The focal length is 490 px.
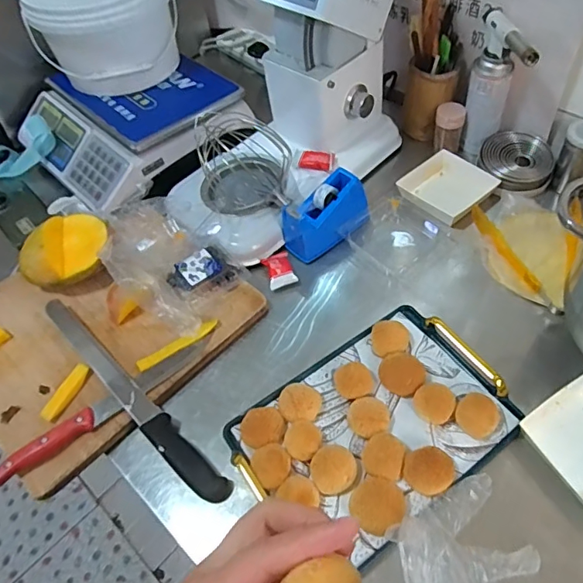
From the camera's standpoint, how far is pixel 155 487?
23.21 inches

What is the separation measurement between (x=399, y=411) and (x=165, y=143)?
56.0cm

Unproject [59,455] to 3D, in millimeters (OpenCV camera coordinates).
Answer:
(-268, 190, 610)

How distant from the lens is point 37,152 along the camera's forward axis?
0.911 m

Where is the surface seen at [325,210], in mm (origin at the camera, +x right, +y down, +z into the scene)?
(52, -121, 727)

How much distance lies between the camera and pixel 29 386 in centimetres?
66.2

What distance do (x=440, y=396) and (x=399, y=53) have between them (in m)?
0.672

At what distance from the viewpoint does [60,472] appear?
0.599m

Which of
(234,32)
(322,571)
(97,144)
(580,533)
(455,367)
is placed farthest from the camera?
(234,32)

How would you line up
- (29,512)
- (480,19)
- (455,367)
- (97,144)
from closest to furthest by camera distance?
(455,367), (480,19), (97,144), (29,512)

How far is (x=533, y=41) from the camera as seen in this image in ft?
2.319

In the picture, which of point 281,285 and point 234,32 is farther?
point 234,32

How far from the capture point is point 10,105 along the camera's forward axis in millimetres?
1022

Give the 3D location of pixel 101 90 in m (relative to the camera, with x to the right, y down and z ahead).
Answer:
(-0.328, -0.351, 0.880)

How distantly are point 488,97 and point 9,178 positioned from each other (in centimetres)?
86.5

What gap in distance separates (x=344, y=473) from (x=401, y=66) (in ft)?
2.526

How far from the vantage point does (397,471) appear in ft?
1.771

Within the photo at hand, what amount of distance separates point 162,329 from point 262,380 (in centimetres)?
15.7

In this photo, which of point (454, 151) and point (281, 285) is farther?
point (454, 151)

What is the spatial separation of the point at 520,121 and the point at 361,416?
0.586 meters

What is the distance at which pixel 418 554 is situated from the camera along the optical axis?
459 mm

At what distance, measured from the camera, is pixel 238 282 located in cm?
70.4

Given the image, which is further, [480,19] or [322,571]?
[480,19]
